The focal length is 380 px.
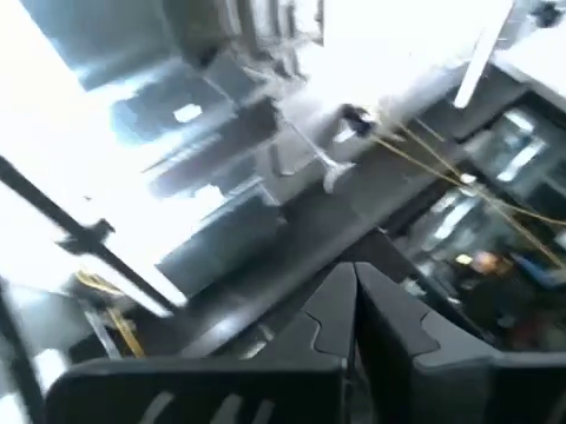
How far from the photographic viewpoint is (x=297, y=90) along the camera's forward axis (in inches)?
89.04

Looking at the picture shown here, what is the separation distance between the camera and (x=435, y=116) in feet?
10.977

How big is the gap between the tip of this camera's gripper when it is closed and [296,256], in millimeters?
2879

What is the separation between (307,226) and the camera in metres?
3.077

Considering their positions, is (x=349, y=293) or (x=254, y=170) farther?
(x=254, y=170)

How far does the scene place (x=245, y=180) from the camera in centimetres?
265.0

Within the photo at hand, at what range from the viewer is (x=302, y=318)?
71mm

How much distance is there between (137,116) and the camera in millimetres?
1867

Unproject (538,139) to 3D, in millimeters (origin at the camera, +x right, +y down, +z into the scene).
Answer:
(2224, -634, 3098)

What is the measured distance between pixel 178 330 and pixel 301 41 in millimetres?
2080

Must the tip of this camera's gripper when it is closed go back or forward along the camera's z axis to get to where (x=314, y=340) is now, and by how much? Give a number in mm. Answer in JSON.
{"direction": "back", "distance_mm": 45}

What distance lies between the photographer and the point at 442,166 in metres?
3.168

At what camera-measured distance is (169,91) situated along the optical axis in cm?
186.4

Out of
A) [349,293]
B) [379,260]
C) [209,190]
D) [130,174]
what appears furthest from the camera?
[379,260]

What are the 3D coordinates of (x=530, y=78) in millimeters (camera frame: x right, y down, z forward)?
(2058, -1119, 2964)

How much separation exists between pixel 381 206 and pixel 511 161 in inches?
47.27

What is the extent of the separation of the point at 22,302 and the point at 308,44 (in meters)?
2.152

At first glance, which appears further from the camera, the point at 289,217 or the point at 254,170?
the point at 289,217

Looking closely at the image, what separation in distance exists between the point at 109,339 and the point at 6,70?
6.235ft

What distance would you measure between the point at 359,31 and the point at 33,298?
7.884 ft

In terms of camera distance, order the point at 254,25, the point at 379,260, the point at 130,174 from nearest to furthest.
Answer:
the point at 254,25 < the point at 130,174 < the point at 379,260

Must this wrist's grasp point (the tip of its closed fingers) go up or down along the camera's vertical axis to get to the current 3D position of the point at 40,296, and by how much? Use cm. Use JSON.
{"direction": "down", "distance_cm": 46.9}

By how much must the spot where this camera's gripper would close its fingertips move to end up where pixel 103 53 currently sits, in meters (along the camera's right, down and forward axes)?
(-0.735, -0.652, 1.488)

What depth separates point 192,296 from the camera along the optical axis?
2908 mm

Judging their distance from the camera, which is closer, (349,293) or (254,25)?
(349,293)

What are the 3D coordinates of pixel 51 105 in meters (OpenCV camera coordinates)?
(-0.898, -0.417, 1.579)

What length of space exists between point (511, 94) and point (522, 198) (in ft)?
3.198
